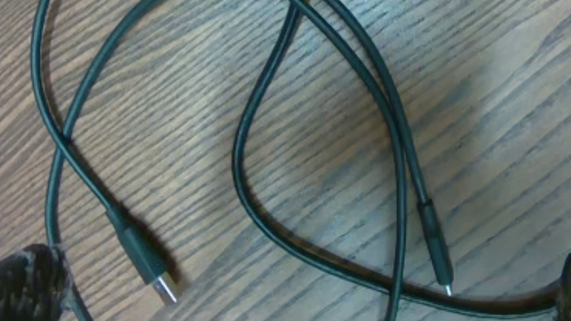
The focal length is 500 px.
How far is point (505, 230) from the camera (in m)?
0.205
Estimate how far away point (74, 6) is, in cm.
22.0
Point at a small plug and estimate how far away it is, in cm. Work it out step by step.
Position in the image: (139, 246)
Edges: (116, 209), (174, 302)
Apparent span = sqrt((174 - 116)**2 + (302 - 209)**2) = 110 px
True span ~ 4.8 cm
Depth = focal length * true span / apparent span = 500 * 4.8 / 110 = 21.8 cm
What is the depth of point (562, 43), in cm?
19.8
